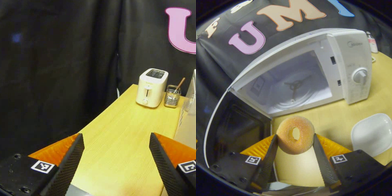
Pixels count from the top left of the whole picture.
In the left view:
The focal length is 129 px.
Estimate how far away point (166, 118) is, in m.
0.527
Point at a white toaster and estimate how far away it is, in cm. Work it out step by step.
Position in the image: (151, 88)
Edges: (138, 85), (164, 90)
Size in the image = sqrt((164 - 138)**2 + (90 - 85)**2) = 26 px
Physical size ~ 12.6 cm
Depth = focal length * physical size / size in the image = 129 * 12.6 / 26 = 62.5 cm
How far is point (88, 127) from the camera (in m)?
0.462
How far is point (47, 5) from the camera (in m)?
0.368
